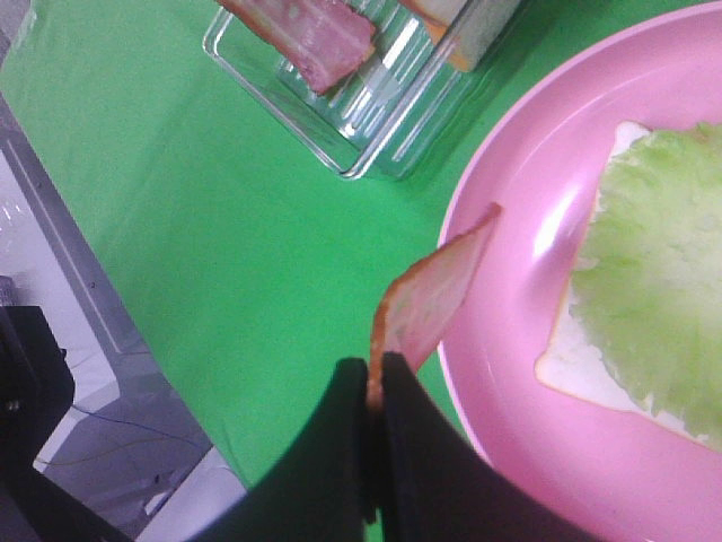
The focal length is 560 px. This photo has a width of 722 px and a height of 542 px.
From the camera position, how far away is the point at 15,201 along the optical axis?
3.482ft

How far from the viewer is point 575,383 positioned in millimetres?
216

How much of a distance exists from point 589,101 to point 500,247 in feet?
0.230

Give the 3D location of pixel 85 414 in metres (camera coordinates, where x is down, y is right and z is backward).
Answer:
(0.250, -0.417, -0.861)

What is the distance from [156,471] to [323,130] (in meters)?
1.049

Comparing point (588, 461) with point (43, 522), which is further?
point (43, 522)

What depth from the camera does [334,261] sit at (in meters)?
0.313

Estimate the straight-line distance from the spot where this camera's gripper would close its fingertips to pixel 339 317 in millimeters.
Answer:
188

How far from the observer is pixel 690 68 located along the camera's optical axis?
0.712 feet

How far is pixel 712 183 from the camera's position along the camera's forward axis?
0.197m

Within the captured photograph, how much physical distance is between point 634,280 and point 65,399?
39.2cm

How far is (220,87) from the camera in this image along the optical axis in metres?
0.374

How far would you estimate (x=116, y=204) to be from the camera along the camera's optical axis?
0.428 meters

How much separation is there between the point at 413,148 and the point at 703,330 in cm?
15.3

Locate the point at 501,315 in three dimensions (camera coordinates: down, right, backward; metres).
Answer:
(0.029, 0.061, -0.247)

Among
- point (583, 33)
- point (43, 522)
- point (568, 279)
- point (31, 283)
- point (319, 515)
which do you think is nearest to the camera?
point (319, 515)

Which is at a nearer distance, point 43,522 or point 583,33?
point 583,33

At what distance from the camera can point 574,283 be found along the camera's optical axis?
0.217 meters

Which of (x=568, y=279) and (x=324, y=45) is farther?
(x=324, y=45)

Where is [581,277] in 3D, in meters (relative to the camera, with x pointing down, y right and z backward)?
(0.010, 0.084, -0.215)

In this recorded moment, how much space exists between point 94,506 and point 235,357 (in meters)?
0.968

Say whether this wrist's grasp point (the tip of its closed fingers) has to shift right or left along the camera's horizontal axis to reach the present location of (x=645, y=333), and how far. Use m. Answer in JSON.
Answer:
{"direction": "right", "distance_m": 0.101}

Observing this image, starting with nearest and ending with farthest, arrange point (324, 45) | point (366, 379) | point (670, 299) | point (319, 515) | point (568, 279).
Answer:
point (319, 515) < point (366, 379) < point (670, 299) < point (568, 279) < point (324, 45)

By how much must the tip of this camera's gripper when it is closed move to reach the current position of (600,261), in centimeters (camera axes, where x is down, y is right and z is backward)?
(-2.7, 9.0, -9.2)

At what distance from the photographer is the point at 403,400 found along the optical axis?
96 millimetres

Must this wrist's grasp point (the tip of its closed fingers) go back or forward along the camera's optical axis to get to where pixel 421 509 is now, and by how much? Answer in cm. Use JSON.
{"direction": "back", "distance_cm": 5.4}
